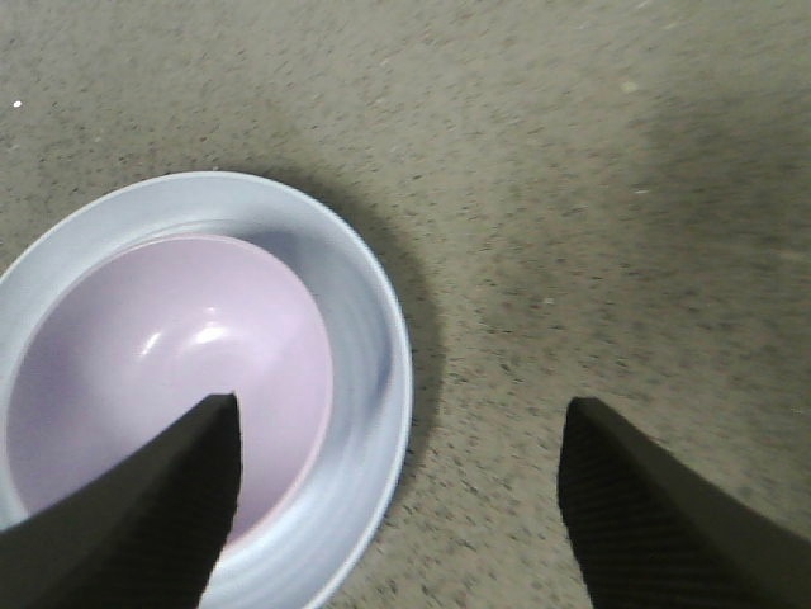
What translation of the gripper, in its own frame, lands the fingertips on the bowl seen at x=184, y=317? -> Left by 0.102 m, down by 0.049 m, forward by 0.170 m.
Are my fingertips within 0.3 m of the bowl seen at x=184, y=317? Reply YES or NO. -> YES.
